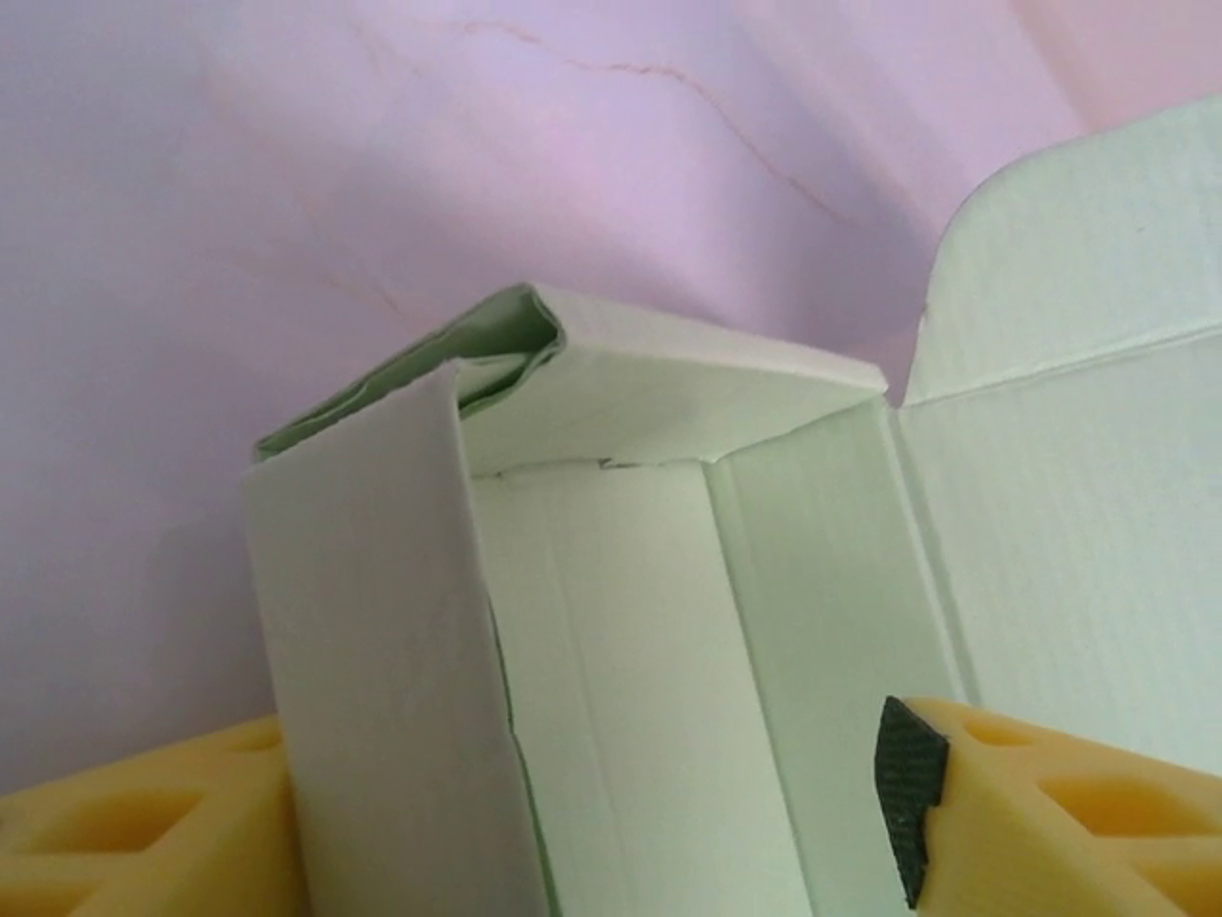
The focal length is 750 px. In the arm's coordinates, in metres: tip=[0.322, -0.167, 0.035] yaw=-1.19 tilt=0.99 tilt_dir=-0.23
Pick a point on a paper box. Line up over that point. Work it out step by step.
Paper box: pixel (604, 568)
Where the gripper would land: (545, 733)
Offset right in the picture ≈ 0.011 m
Offset up in the picture ≈ 0.025 m
Picture right, in the arm's axes = (cos(yaw), sin(yaw)) = (cos(-1.19), sin(-1.19)) = (0.372, -0.928)
Picture up, in the arm's axes = (-sin(yaw), cos(yaw)) = (0.928, 0.372)
Move = offset right × picture right + offset up × picture up = 0.011 × (0.372, -0.928) + 0.025 × (0.928, 0.372) = (0.027, -0.001) m
Goal = tip + move = (0.322, -0.167) + (0.027, -0.001) = (0.349, -0.168) m
Length of the move = √(0.027² + (-0.001)²) = 0.027 m
Lined up already (within 0.02 m)? 0.027 ≥ 0.02, so no
